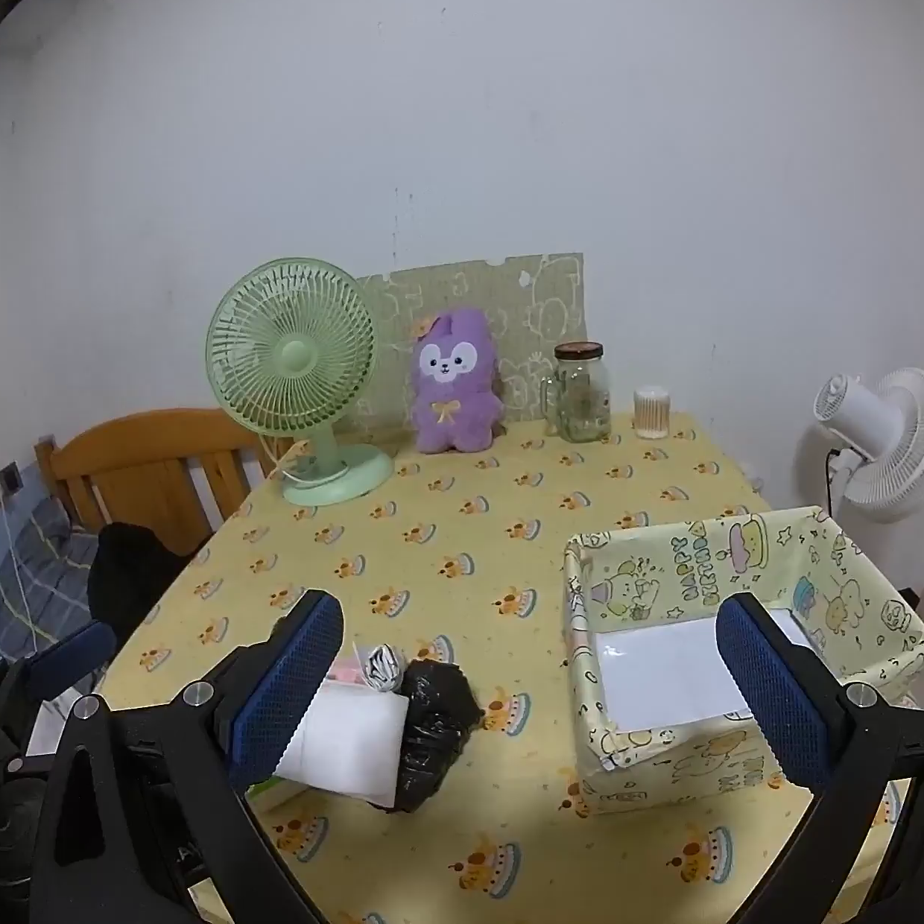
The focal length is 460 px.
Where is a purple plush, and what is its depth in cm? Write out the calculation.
Location: (455, 407)
Opposite edges: (412, 381), (492, 379)
Size in the image = sqrt((492 - 412)^2 + (381 - 379)^2) = 80 px
Real size: about 12.5 cm
Distance from the camera = focal length * real size / size in the image = 460 * 12.5 / 80 = 71.9 cm
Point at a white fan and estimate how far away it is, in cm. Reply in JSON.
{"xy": [898, 431], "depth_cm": 58.8}
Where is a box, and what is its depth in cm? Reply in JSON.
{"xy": [637, 582], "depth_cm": 30.4}
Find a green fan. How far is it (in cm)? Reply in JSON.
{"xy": [290, 343], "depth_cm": 44.7}
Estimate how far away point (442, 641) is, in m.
0.349
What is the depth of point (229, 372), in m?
0.438
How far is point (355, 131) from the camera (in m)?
0.569
